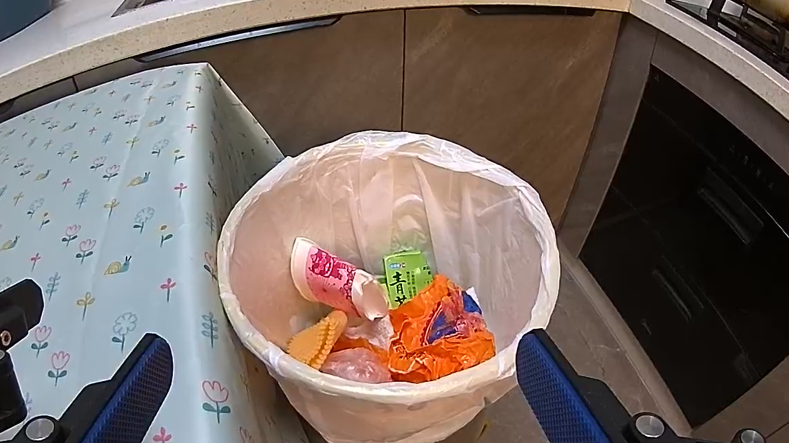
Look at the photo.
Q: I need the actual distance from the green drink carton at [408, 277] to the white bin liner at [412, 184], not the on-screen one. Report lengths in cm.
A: 9.7
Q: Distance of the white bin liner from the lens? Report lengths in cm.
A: 40.0
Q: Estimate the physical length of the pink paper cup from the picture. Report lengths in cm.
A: 10.3
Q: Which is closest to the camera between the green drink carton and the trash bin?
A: trash bin
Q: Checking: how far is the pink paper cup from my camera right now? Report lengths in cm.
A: 38.0
